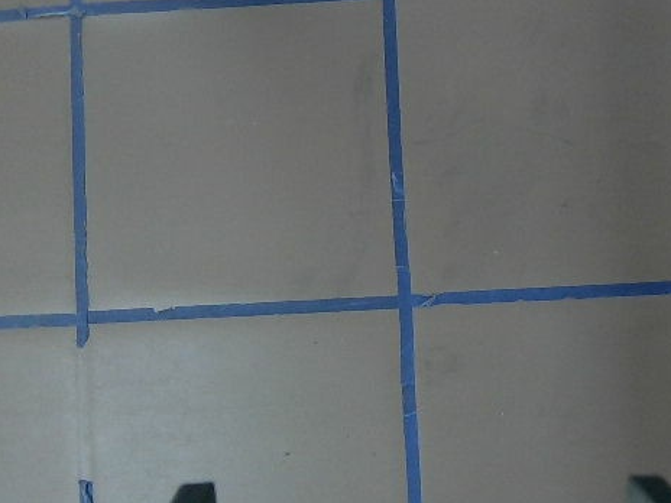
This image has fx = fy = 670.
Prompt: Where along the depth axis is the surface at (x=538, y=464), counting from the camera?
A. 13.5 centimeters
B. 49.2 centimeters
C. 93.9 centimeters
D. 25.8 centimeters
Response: B

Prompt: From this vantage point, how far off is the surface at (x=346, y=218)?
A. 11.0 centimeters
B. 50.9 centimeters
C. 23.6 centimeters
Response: B

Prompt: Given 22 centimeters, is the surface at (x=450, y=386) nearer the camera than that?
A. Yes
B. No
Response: B

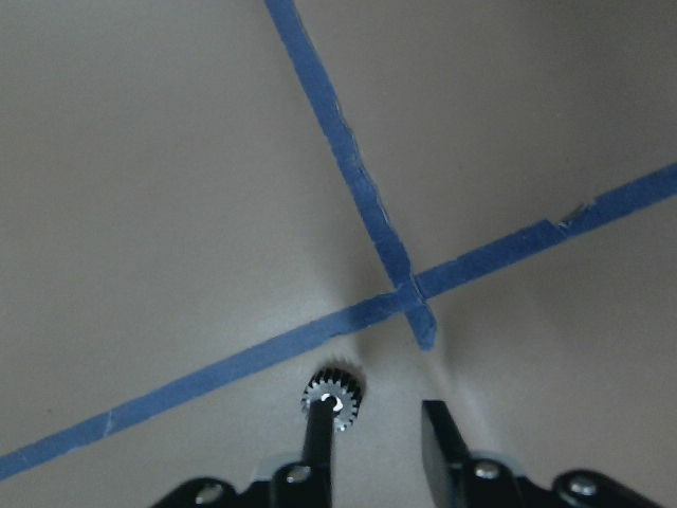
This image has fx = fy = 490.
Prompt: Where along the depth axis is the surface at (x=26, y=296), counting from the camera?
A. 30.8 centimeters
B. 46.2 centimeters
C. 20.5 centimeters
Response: C

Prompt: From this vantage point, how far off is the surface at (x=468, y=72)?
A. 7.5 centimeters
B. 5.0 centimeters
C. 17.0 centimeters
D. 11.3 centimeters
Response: C

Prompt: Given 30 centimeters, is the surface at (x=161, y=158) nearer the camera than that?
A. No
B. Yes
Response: B

